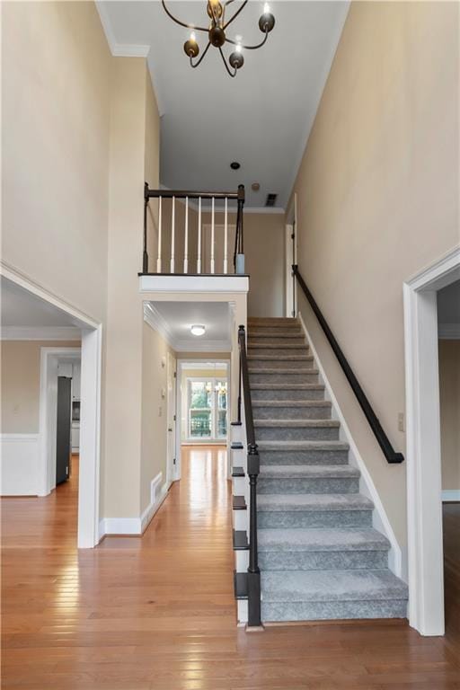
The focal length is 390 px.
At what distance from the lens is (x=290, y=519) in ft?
9.63

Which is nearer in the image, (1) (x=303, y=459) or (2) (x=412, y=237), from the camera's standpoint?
(2) (x=412, y=237)

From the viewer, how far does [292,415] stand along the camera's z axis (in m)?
4.00

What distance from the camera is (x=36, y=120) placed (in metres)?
2.48

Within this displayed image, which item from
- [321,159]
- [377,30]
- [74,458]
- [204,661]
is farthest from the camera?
[74,458]

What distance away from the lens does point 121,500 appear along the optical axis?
154 inches

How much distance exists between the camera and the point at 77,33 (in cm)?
322

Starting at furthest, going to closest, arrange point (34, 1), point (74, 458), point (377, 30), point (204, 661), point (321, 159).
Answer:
1. point (74, 458)
2. point (321, 159)
3. point (377, 30)
4. point (34, 1)
5. point (204, 661)

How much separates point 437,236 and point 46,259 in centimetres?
244

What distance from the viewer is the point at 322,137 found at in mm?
4664

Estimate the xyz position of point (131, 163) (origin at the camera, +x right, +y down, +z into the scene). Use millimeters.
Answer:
(-1054, -1940, 4164)

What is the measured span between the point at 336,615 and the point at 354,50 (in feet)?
14.9

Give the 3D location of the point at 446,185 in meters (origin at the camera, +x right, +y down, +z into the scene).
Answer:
(1.13, -0.83, 2.02)

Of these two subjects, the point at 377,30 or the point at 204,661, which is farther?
the point at 377,30

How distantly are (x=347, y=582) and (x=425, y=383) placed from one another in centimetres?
138

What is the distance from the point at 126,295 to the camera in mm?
4105

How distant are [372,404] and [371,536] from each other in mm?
932

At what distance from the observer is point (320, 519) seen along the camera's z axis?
2945 mm

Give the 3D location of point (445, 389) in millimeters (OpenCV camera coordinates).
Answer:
(2986, 617, 5391)

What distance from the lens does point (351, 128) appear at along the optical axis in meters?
3.57

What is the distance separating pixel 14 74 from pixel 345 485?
142 inches

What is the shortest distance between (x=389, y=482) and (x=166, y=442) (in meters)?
3.76

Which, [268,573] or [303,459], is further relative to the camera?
[303,459]
